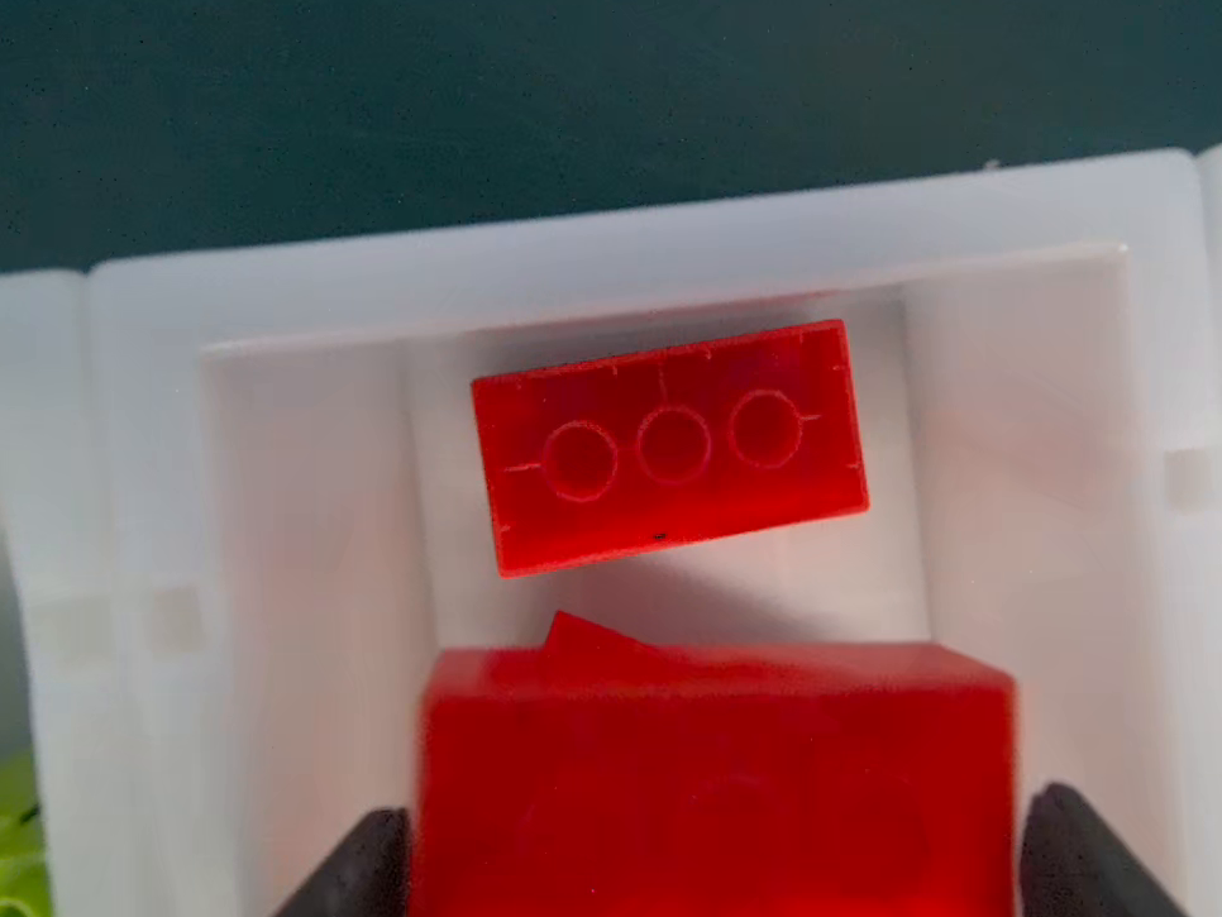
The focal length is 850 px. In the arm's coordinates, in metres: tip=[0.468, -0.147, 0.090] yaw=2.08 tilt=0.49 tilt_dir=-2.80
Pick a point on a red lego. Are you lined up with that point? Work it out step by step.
Red lego: at (688, 444)
Where the gripper would land: (693, 843)
Gap right in the image ≈ 0.004 m
Gap up in the image ≈ 0.037 m
Image right, in the arm's axes = (cos(yaw), sin(yaw)) = (cos(2.08), sin(2.08)) = (-0.487, 0.873)
Image up, in the arm's axes = (-sin(yaw), cos(yaw)) = (-0.873, -0.487)
Move = gap right · image right + gap up · image up = 0.004 · (-0.487, 0.873) + 0.037 · (-0.873, -0.487) = (-0.034, -0.015) m
New position = tip + move = (0.468, -0.147) + (-0.034, -0.015) = (0.434, -0.162) m
Distance to move = √((-0.034)² + (-0.015)²) = 0.037 m
Lined up (within 0.02 m)? 0.037 ≥ 0.02, so no
